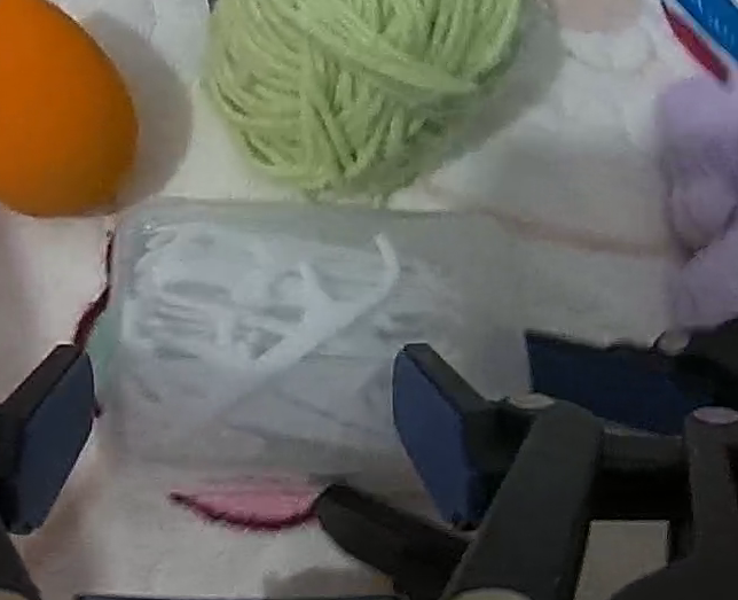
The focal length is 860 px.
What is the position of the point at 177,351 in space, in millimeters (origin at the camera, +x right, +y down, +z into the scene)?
(-32, 9, 143)

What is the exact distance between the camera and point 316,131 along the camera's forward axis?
0.552ft

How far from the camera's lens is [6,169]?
16.2 cm

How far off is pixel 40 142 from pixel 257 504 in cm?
8.7

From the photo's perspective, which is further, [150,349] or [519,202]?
[519,202]

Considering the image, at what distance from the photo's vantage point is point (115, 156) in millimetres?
173

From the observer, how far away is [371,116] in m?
0.164

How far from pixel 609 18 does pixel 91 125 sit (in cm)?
15.9

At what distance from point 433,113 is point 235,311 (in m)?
0.058

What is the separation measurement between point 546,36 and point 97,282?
141mm

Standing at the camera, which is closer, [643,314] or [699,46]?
[643,314]

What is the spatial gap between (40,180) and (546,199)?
4.81 inches

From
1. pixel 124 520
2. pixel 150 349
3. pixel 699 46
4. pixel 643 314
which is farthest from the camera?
pixel 699 46

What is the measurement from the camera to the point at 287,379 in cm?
14.7

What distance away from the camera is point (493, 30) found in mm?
162

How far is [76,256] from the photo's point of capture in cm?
18.2

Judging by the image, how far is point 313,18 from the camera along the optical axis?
15.2cm

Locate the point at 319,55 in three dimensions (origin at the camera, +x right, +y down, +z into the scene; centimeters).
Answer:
(-0.9, -4.6, 15.7)

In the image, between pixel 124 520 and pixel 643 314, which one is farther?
pixel 643 314

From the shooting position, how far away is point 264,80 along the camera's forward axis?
16.7 centimetres

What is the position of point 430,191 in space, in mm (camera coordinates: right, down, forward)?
(15, -26, 206)

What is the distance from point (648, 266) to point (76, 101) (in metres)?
0.144

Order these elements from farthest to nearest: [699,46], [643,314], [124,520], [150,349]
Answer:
[699,46]
[643,314]
[124,520]
[150,349]
